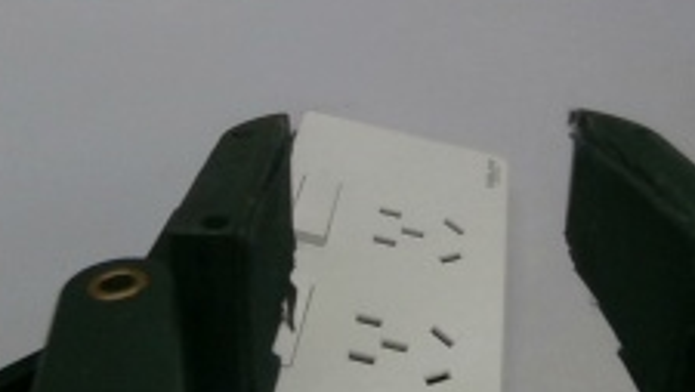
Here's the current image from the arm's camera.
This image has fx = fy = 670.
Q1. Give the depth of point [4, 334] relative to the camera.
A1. 8.7 in

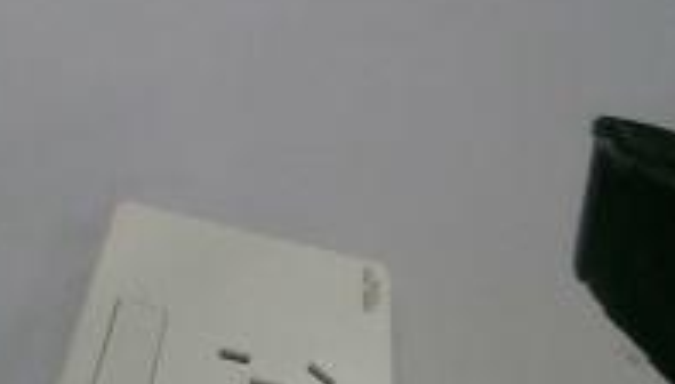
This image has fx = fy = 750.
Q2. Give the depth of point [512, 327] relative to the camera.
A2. 10.5 in

